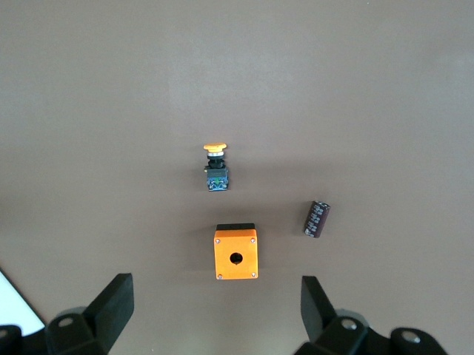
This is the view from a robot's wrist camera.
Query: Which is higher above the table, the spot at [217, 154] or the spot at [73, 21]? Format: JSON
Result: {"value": "spot at [217, 154]"}
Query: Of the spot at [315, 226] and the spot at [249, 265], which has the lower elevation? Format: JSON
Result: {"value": "spot at [315, 226]"}
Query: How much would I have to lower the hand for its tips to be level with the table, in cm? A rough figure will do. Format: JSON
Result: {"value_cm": 36}
